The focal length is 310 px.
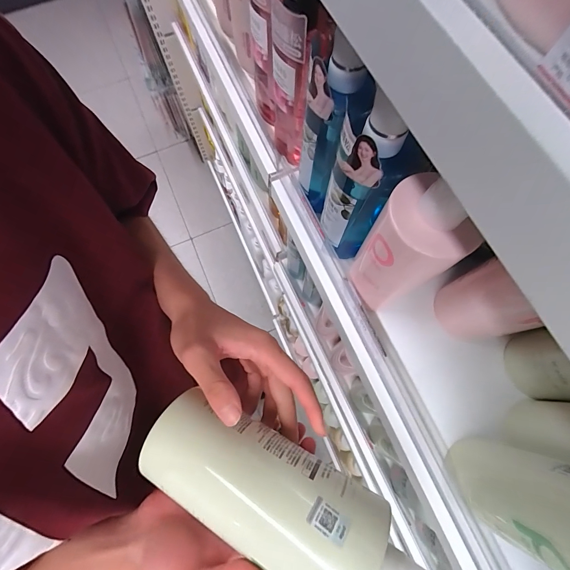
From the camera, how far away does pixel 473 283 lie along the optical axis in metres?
0.338

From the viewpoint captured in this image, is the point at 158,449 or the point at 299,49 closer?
the point at 158,449

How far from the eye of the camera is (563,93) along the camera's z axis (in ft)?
0.304

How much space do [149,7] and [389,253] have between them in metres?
1.150

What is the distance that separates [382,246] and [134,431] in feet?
0.977

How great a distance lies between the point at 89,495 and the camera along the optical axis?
0.786ft

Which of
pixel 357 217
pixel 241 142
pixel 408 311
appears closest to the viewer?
pixel 357 217

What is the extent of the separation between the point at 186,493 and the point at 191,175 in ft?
5.551

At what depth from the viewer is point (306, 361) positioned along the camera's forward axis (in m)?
1.109

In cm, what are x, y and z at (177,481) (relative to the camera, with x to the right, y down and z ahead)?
(-8.0, 14.6, 23.2)

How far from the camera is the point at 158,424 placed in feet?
0.811

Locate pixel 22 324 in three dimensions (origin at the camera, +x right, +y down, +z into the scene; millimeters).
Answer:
(-154, 23, 182)

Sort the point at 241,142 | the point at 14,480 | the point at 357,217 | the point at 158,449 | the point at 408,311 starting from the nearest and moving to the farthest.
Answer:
the point at 14,480
the point at 158,449
the point at 357,217
the point at 408,311
the point at 241,142

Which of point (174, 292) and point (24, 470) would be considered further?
point (174, 292)

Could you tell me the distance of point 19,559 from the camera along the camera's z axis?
0.197m

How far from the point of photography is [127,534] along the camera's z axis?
0.834ft

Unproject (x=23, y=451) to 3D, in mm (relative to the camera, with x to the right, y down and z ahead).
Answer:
(-162, 103, 193)

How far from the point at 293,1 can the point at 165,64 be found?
3.565ft

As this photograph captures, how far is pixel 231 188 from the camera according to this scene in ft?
4.170

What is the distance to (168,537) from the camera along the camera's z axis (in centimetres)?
24.1

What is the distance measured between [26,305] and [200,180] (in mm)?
1612

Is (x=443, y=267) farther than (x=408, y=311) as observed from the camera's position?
No

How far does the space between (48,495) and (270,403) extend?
0.554ft
